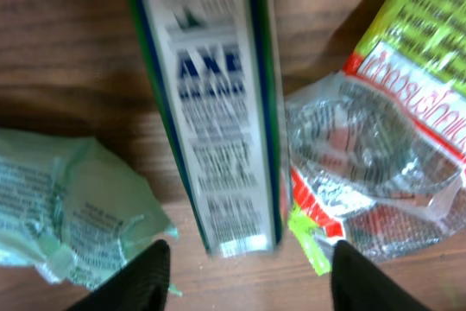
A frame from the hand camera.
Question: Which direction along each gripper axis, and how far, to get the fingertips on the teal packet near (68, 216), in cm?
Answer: 6.0 left / 1.2 up / 0.5 forward

